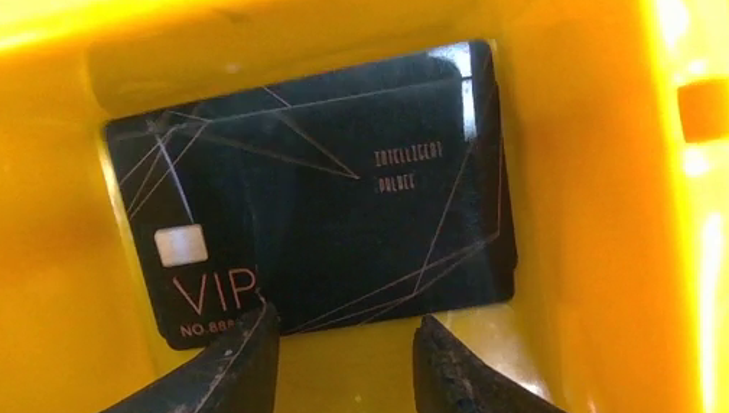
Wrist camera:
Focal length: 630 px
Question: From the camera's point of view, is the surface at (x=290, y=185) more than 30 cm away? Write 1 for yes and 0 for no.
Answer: 0

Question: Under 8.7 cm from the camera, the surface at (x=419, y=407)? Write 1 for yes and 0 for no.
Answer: 0

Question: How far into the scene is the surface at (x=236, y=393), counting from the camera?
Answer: It's roughly 10 cm from the lens.

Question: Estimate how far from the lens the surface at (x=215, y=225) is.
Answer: The depth is 15 cm.

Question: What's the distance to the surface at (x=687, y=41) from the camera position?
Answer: 7 cm, roughly.

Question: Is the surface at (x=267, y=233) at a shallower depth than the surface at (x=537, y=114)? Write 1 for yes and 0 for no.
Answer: 0

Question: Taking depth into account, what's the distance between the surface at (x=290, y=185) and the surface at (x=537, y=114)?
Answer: Somewhere around 6 cm.

